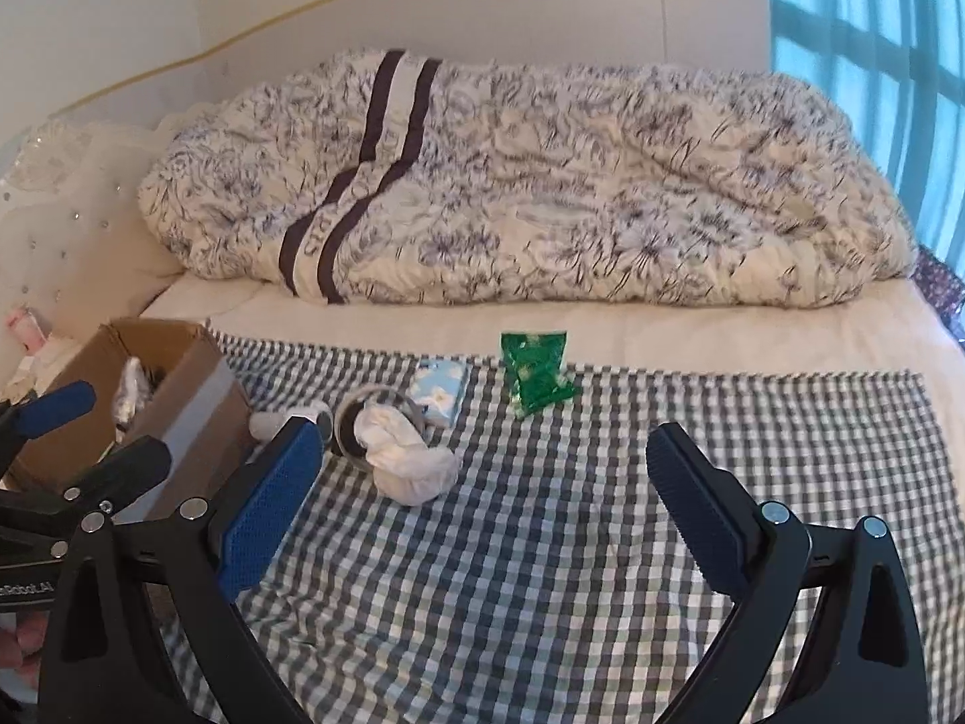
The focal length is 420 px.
1. What's the actual width across the green packet located at column 537, row 369, in centimeters? Format: JSON
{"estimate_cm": 5.9}
2. If you measured straight from the green packet located at column 537, row 369 to the blue tissue pack located at column 443, row 386 with a ruler, what would you get, in centimeters? Format: JSON
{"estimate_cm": 9.6}
3. Estimate how far from the lens the blue tissue pack located at column 443, row 386 is. Answer in centimeters. Format: JSON
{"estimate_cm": 41.3}
4. Can you tell how far the green packet located at column 537, row 369 is from the camera, in centimeters? Format: JSON
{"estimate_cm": 40.0}
